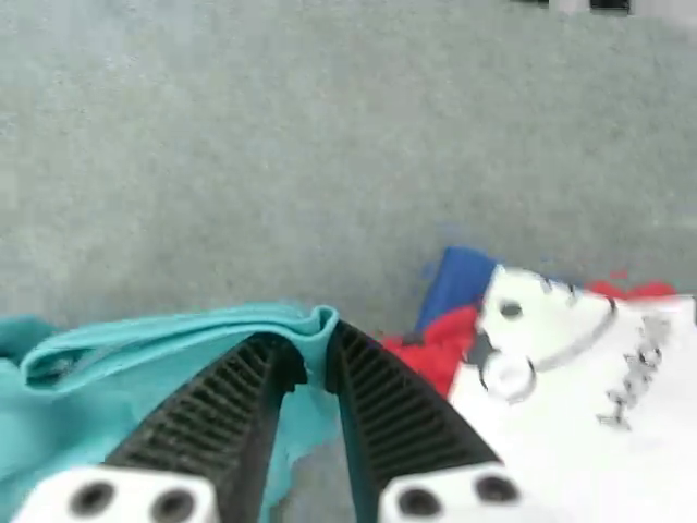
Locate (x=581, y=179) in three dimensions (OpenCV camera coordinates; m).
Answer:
(0.160, -0.052, 0.332)

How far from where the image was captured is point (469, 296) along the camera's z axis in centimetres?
29.6

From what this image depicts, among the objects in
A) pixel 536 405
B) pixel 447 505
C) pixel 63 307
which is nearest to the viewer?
pixel 447 505

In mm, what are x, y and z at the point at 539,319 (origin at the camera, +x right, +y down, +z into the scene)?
(104, 33, 262)

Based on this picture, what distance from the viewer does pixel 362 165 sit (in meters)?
0.335

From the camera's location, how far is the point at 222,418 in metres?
0.093

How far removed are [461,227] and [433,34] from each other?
5.52 inches

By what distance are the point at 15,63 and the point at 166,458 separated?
0.376 m

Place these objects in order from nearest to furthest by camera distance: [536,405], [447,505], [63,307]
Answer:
[447,505] < [536,405] < [63,307]

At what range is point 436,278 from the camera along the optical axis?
313 mm

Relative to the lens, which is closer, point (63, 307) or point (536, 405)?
point (536, 405)

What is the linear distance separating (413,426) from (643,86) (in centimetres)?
35.0

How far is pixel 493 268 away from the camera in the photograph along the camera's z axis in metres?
0.299

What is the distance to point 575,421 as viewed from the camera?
0.812 ft

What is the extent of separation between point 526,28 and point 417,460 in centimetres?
35.1

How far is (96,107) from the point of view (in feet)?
1.128

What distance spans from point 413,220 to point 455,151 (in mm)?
56

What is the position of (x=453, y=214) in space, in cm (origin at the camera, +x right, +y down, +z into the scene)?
(7.4, -2.9, 32.8)

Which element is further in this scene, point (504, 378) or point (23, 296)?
point (23, 296)

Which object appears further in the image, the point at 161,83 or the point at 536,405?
the point at 161,83

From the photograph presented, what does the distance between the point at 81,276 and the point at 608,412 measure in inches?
12.53

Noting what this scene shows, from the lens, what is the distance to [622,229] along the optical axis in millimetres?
326

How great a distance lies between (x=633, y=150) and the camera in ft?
1.098
